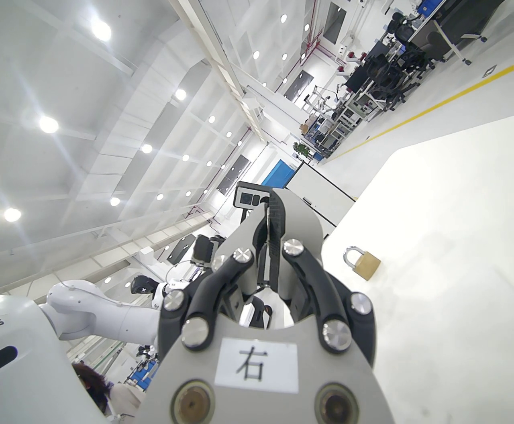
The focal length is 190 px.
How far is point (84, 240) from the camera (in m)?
4.07
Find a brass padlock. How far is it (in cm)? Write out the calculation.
Pixel: (366, 264)
Endpoints: (353, 270), (367, 251)
Span in pixels = sqrt((367 - 353)**2 + (270 - 251)**2) = 24 px
Real span ~ 4.2 cm
Distance = focal length * real span / span in pixels = 190 * 4.2 / 24 = 33.2 cm
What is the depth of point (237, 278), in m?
0.07
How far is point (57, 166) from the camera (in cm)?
290.3
